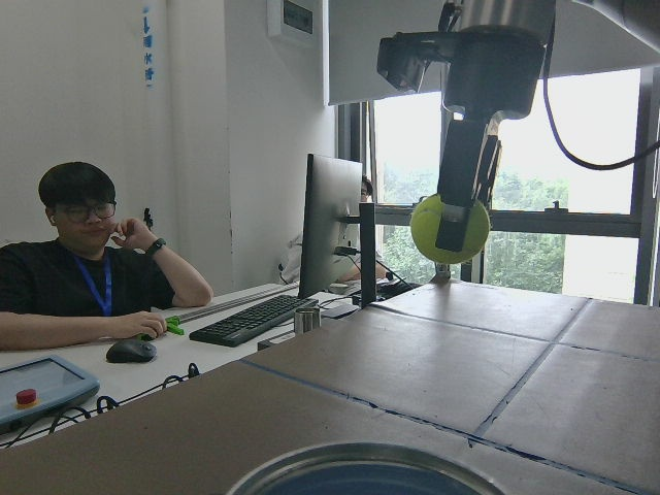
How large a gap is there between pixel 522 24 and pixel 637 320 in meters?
0.883

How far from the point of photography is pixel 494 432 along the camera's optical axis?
0.559 metres

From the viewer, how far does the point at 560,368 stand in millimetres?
748

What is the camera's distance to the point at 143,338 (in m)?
1.196

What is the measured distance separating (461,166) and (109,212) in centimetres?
121.2

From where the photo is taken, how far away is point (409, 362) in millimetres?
781

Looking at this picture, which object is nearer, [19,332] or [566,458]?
[566,458]

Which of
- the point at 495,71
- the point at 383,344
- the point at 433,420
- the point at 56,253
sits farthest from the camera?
the point at 56,253

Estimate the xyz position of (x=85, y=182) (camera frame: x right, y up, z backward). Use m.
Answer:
(-0.660, 0.184, -1.289)

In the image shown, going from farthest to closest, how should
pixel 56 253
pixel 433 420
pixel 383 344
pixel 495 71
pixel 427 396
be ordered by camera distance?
pixel 56 253
pixel 383 344
pixel 427 396
pixel 433 420
pixel 495 71

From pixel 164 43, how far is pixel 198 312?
1.606 metres

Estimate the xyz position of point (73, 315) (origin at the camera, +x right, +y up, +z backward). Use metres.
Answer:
(-0.687, -0.173, -1.283)

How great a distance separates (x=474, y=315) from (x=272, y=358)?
48.6 centimetres

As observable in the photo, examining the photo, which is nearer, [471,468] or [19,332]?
[471,468]

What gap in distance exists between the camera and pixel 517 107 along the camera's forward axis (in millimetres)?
358

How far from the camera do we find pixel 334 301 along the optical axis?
1537 millimetres

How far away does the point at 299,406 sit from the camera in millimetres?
627

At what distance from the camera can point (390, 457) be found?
506 mm

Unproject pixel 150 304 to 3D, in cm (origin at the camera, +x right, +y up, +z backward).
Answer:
(-56.0, -16.9, -149.0)

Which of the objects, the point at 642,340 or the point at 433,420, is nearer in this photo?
the point at 433,420

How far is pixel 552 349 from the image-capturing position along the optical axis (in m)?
0.837

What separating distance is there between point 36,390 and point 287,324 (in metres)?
0.621

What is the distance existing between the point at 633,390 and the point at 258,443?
0.524m
